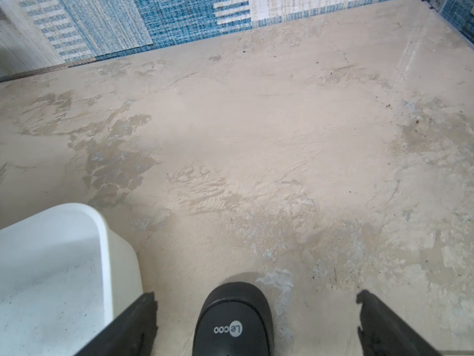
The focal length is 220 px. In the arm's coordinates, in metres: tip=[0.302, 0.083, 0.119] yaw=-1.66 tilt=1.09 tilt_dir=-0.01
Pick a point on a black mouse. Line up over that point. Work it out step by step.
Black mouse: at (233, 339)
Going straight down, the gripper lands at: (276, 328)
Gap right in the picture ~ -0.028 m
Gap up in the picture ~ -0.008 m
Picture right, in the arm's axes = (cos(yaw), sin(yaw)) = (cos(-1.66), sin(-1.66)) = (-0.089, -0.996)
Picture up, in the arm's axes = (-sin(yaw), cos(yaw)) = (0.996, -0.089)
Move = gap right * picture right + gap up * picture up = -0.028 * (-0.089, -0.996) + (-0.008) * (0.996, -0.089) = (-0.005, 0.029) m
Target = tip + move = (0.302, 0.083) + (-0.005, 0.029) = (0.297, 0.112) m
Distance to move = sqrt((-0.005)**2 + 0.029**2) = 0.029 m
Already lined up (within 0.02 m)? 0.029 >= 0.02, so no
